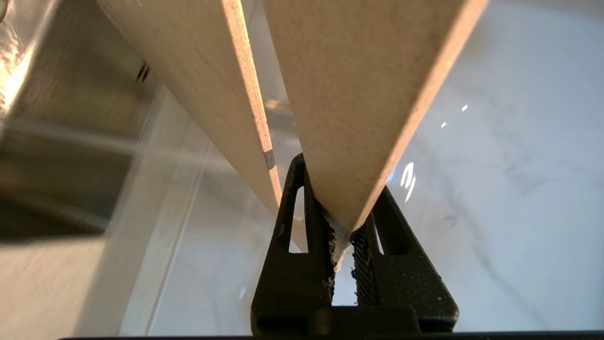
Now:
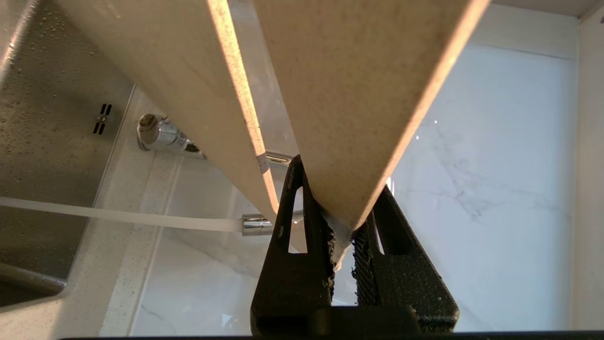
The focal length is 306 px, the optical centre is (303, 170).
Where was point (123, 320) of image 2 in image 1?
[159, 270]
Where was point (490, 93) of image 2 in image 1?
[553, 60]
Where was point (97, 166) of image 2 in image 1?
[140, 112]
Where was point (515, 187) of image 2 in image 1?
[574, 162]
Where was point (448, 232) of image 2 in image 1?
[495, 205]
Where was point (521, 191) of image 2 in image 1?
[580, 167]
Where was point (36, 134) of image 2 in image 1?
[81, 77]
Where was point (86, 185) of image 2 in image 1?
[128, 130]
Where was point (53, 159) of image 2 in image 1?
[97, 103]
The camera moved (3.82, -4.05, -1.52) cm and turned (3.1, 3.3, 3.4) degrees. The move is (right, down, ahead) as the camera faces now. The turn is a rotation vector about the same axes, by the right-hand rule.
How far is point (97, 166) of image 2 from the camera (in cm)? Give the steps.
Same point in image 1: (140, 112)
Lens distortion: small
Corrected for the turn = (140, 112) rotated by (-3.1, -3.3, -3.4) degrees = (115, 138)
Parallax in y = 138 − 166 = -28 px
Pixels from centre = 138 − 170 = -32 px
Depth = (focal length × move down − pixels from centre × move ahead) / parallax = (306 × (-4.05) − (-32) × (-1.52)) / (-28) = (-1239.3 − 48.64) / (-28) = -1287.94 / (-28) = 46.0 cm
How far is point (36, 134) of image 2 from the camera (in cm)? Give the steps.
Same point in image 1: (81, 77)
Lens distortion: small
Corrected for the turn = (81, 77) rotated by (-3.1, -3.3, -3.4) degrees = (51, 105)
Parallax in y = 105 − 134 = -29 px
Pixels from centre = 105 − 170 = -65 px
Depth = (focal length × move down − pixels from centre × move ahead) / parallax = (306 × (-4.05) − (-65) × (-1.52)) / (-29) = (-1239.3 − 98.8) / (-29) = -1338.1 / (-29) = 46.1 cm
